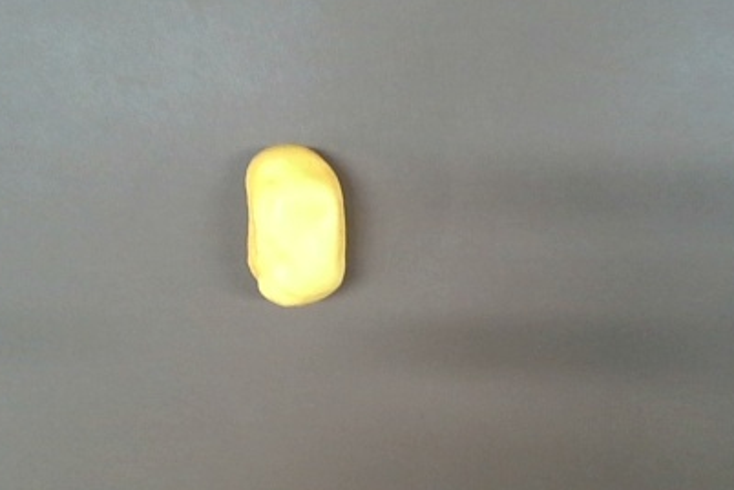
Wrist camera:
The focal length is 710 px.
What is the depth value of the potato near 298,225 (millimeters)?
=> Maybe 382 millimeters.
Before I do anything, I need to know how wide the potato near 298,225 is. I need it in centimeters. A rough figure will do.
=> Around 5 centimeters, I'd say.
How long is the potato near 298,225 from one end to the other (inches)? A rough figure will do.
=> Maybe 4 inches.
